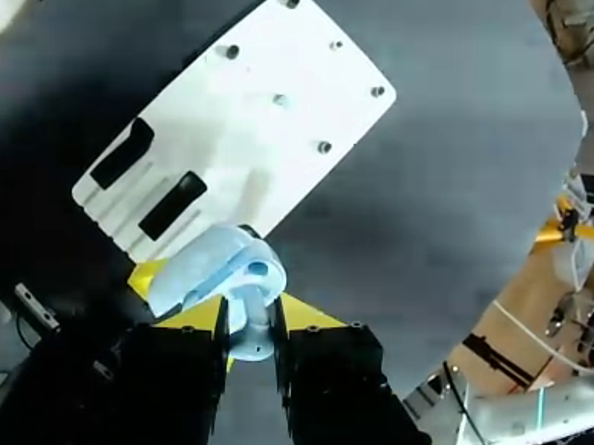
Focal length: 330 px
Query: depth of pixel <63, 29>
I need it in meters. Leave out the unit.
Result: 0.21
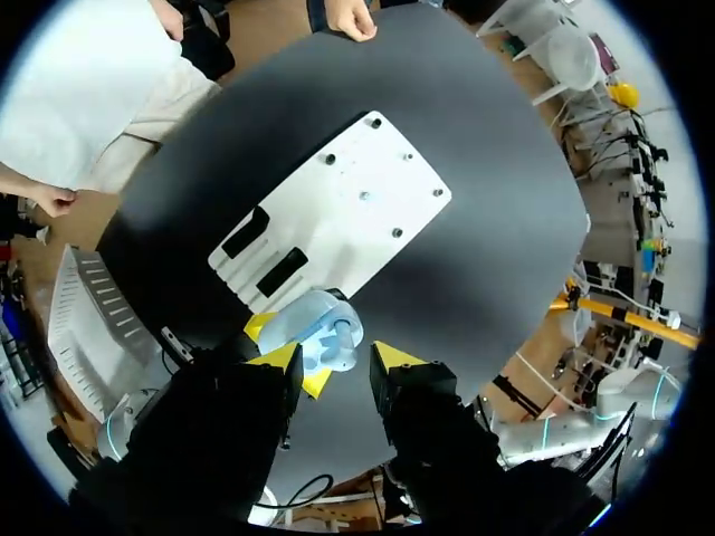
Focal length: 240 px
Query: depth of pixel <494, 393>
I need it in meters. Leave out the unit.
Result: 1.23
